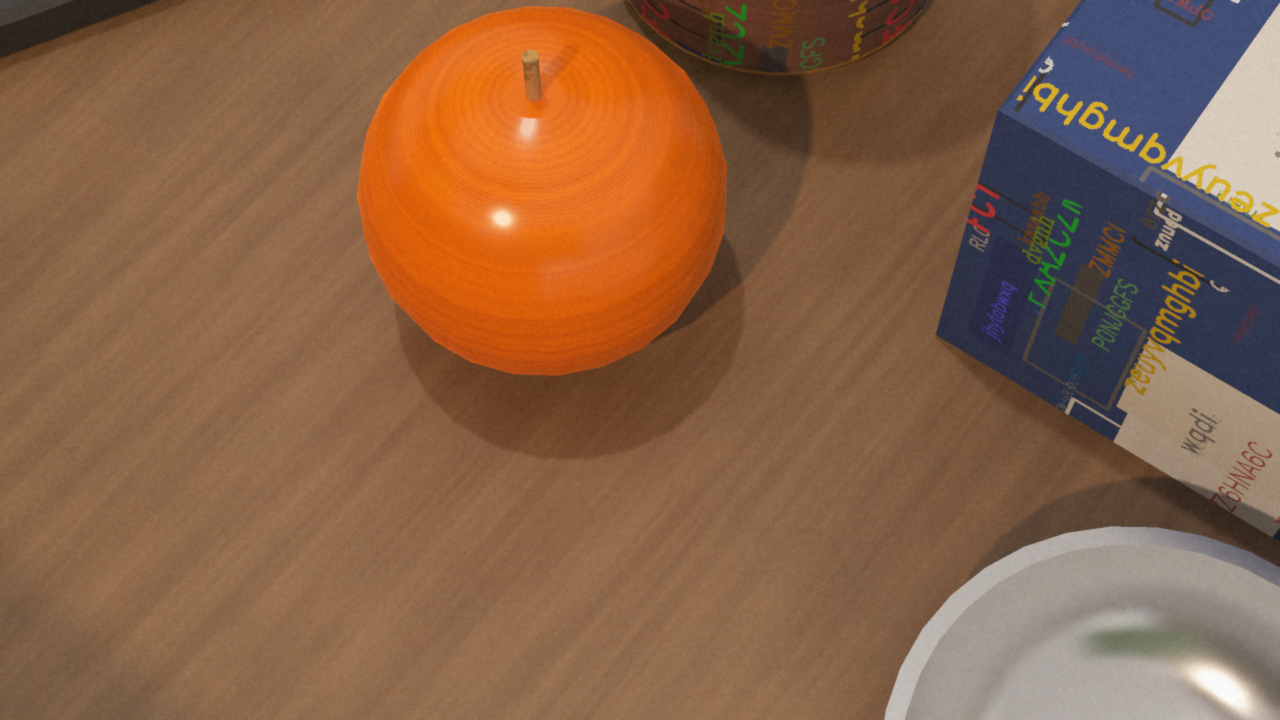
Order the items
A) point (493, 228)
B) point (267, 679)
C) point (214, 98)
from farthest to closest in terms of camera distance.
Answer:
point (214, 98)
point (267, 679)
point (493, 228)

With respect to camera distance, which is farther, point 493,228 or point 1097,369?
point 1097,369

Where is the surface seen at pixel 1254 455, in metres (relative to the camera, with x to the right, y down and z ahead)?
(0.099, 0.015, 0.309)

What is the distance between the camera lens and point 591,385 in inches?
13.40

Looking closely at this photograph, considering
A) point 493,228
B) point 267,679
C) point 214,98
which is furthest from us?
point 214,98

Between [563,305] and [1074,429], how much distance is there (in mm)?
97

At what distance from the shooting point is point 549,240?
296 millimetres

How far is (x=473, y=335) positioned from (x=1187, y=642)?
0.125 metres

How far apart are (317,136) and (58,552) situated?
92 millimetres

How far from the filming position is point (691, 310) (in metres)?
0.347

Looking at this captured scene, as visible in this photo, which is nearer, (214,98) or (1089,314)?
(1089,314)

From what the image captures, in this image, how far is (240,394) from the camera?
0.340m

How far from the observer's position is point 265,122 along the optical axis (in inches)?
14.43

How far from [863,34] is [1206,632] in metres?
0.127

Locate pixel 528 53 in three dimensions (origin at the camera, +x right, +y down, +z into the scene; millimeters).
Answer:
(-17, -46, 291)

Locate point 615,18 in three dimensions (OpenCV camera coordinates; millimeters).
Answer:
(-5, -67, 377)

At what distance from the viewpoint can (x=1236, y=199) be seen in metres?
0.272

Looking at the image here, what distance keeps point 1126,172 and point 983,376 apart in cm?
7.3

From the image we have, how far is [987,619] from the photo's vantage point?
301 millimetres

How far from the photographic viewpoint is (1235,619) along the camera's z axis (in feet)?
0.998

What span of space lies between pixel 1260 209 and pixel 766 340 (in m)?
0.099

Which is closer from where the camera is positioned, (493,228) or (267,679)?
(493,228)

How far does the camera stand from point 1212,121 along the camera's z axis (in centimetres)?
27.8
